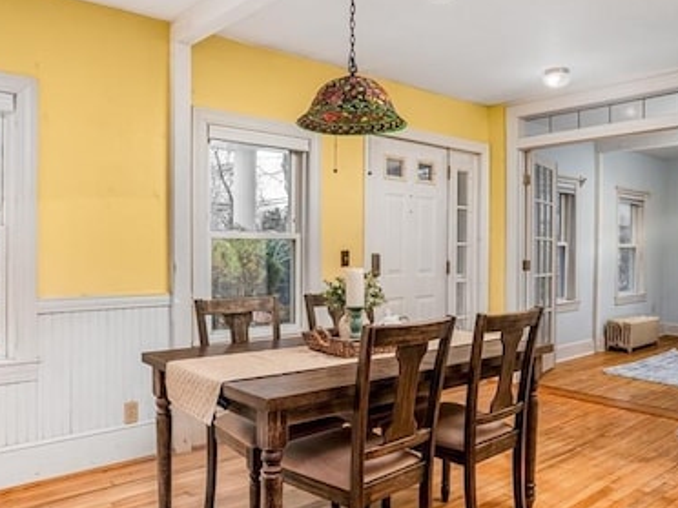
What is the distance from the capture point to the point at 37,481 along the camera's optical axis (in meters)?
3.08

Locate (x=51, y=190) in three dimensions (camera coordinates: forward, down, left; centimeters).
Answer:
(314, -33, 149)

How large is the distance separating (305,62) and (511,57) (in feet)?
4.70

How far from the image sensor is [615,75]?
439cm

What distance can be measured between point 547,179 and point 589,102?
4.32 ft

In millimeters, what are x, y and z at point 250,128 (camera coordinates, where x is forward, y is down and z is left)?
(3908, -822, 575)

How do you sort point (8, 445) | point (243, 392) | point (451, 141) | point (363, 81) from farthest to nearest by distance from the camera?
point (451, 141)
point (8, 445)
point (363, 81)
point (243, 392)

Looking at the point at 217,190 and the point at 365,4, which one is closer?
the point at 365,4

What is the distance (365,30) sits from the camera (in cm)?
363

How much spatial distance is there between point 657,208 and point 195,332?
7.07m

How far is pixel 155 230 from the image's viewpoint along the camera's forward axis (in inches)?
139

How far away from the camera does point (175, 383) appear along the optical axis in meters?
2.26

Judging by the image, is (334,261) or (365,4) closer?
(365,4)

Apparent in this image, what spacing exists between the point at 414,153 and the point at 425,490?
11.0 ft

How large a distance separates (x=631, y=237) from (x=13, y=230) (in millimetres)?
7431

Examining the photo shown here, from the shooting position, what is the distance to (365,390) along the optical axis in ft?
6.07

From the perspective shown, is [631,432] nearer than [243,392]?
No

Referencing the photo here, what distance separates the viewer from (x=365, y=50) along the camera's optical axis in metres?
4.01

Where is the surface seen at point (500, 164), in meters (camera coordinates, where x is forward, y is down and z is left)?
(5.40, -0.82, -1.48)

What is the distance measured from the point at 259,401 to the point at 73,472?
197 cm

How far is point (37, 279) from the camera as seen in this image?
310 centimetres

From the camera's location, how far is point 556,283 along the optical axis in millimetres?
6125

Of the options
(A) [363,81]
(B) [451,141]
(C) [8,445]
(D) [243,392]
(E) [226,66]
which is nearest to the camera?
(D) [243,392]
